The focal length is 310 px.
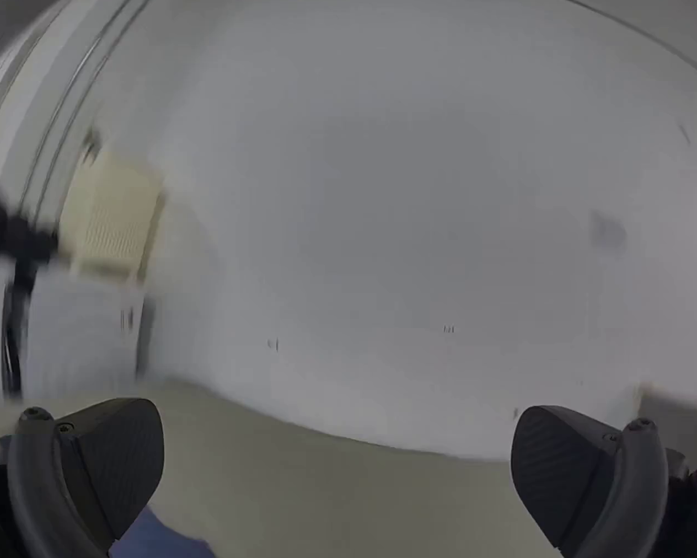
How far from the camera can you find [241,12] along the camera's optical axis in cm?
146.7

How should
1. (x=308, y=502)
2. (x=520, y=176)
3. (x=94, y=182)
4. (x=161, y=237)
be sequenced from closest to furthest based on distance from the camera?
(x=308, y=502) < (x=94, y=182) < (x=520, y=176) < (x=161, y=237)

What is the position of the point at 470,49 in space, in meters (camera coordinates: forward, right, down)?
(1.225, 0.633, -1.155)

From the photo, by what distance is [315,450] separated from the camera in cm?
92.9

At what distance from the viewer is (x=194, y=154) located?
4.485 feet

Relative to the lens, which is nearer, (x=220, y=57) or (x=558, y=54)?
(x=558, y=54)

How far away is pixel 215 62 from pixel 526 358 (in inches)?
85.95

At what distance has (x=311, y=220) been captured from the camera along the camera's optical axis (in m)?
1.235

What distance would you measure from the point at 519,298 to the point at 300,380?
35.29 inches

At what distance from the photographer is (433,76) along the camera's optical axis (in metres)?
1.233

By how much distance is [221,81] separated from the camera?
55.22 inches

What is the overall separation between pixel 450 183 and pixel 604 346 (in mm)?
954

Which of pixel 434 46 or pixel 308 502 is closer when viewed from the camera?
pixel 308 502

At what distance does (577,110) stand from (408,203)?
1030mm

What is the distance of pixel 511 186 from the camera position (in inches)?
44.60

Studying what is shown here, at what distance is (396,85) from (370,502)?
1583 millimetres

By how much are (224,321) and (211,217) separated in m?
0.470

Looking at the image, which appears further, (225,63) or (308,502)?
(225,63)

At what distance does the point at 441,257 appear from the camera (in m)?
1.147

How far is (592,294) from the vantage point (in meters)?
1.037

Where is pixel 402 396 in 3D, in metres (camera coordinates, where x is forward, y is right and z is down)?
(1.106, 0.200, 0.437)

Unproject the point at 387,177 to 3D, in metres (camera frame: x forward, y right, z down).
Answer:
(1.209, 0.160, -0.406)

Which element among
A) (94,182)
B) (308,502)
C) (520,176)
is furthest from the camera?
(520,176)
